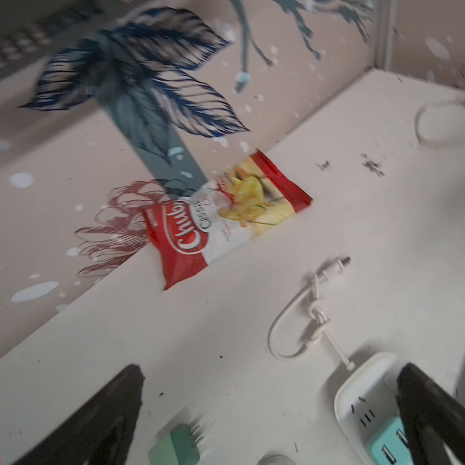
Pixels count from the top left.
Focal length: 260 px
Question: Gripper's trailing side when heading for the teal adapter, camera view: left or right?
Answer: left

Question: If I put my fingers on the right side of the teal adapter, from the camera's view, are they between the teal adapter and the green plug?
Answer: no

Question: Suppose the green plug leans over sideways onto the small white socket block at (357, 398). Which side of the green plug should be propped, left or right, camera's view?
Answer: right

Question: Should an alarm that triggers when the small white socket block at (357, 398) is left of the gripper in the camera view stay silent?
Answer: yes

